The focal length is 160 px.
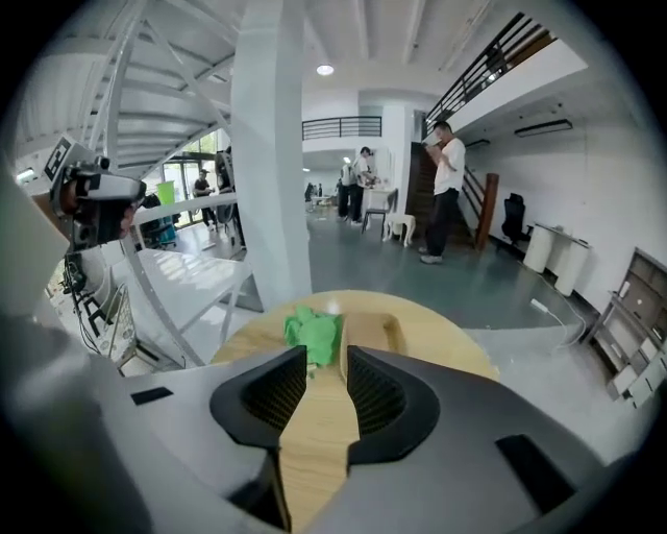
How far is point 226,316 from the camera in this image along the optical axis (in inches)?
25.40

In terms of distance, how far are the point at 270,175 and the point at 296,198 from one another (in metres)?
0.173

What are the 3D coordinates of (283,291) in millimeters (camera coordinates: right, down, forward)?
(-244, 125, 765)

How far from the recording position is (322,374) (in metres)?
0.259

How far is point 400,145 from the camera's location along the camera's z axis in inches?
74.71

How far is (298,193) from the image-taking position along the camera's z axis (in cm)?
68.5

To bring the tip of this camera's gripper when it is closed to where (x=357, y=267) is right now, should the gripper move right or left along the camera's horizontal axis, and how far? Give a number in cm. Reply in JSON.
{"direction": "right", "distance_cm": 27.2}

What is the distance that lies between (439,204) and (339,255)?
4.147 ft

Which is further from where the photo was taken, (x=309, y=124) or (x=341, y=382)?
(x=309, y=124)

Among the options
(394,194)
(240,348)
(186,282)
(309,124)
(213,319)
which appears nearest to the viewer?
(240,348)

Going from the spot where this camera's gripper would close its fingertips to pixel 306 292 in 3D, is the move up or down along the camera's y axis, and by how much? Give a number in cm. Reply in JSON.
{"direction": "down", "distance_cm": 10.5}

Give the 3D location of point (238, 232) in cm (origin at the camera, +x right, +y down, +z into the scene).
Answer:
(-136.7, -50.0, 205.2)

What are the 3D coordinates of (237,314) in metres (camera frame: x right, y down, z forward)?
(-0.770, 0.387, 1.127)

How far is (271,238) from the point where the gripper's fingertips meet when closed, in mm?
617

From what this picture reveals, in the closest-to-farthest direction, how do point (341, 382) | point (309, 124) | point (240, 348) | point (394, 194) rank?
point (341, 382), point (240, 348), point (394, 194), point (309, 124)

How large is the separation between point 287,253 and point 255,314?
0.762 metres

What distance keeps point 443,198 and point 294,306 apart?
1.764m

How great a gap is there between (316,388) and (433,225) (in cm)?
184.9

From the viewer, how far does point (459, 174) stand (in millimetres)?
1177

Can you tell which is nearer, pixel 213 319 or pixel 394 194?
pixel 213 319

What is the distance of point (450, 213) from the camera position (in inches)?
54.64

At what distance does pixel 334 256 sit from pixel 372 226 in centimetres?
161.4

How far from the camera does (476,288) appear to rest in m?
1.193

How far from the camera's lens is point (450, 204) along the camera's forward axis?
1.350m

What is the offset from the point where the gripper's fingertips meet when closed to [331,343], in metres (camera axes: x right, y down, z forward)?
(0.006, 0.096, 0.180)

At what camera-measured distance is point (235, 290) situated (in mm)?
695

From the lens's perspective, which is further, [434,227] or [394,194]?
[394,194]
